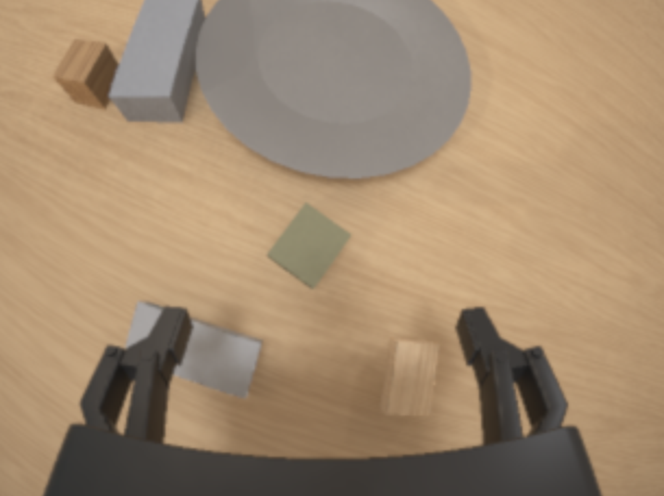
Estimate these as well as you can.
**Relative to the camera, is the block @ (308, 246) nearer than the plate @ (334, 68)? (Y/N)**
Y

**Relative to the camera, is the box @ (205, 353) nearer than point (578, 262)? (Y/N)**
Y

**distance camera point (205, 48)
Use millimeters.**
233 millimeters

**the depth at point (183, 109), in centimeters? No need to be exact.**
24 centimeters

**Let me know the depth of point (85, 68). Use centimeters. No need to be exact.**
19 centimeters

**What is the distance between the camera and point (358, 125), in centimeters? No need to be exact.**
25 centimeters

